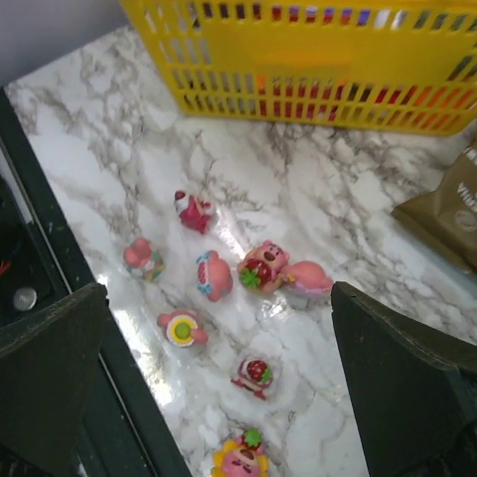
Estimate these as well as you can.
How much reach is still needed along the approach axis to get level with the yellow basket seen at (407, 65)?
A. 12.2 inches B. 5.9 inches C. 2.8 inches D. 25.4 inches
A
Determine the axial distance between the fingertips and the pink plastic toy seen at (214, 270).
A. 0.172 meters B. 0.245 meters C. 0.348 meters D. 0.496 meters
A
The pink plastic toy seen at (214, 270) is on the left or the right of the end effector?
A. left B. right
A
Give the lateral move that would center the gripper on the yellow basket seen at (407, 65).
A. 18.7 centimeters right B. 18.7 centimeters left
A
